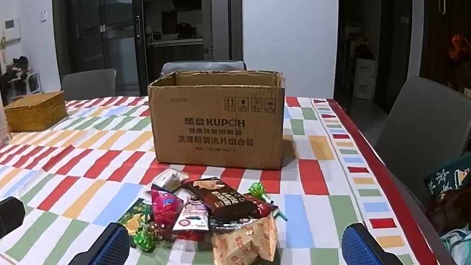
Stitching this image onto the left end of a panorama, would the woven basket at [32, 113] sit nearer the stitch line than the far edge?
no
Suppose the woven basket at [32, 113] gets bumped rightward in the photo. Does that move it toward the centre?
yes
